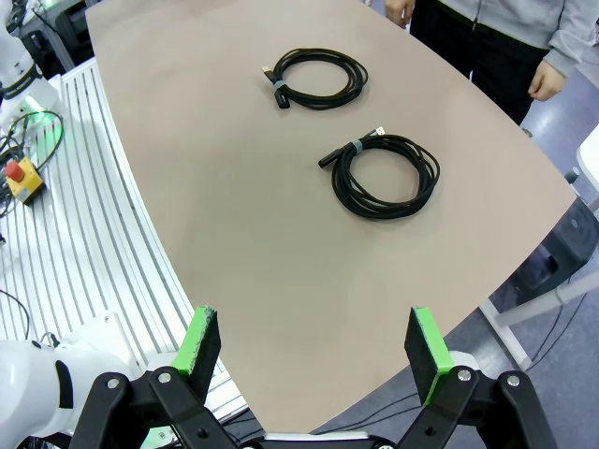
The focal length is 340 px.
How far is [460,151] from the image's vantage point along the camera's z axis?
47.0 cm

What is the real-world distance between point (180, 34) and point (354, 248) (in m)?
0.584

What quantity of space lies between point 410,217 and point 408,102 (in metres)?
0.216

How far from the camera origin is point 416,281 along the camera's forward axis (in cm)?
38.8

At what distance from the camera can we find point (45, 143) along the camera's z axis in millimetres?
677

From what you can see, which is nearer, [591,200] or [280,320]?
[280,320]

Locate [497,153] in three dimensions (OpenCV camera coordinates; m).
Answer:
(0.313, -0.127, 0.471)

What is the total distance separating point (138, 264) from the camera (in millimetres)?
547

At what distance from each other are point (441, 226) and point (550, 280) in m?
1.058

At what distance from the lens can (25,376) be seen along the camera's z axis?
241 mm

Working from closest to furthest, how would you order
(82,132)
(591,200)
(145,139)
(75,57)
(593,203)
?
(145,139) → (82,132) → (593,203) → (591,200) → (75,57)

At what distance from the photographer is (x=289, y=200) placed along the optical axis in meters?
0.431

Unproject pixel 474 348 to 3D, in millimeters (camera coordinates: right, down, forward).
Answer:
(691, 464, 1188)

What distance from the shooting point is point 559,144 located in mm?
1650

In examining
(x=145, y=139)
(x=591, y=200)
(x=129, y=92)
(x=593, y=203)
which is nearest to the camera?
(x=145, y=139)

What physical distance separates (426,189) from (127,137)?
0.455 m

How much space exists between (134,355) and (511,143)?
0.718 metres

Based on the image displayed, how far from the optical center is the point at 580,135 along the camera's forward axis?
1.699 m

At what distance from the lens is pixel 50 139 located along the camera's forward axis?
68.1 cm

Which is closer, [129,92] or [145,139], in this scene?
[145,139]

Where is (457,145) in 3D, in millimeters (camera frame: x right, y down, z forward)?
(239, -135, 474)

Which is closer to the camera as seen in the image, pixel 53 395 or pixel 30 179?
pixel 53 395

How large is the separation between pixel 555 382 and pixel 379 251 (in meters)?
1.380
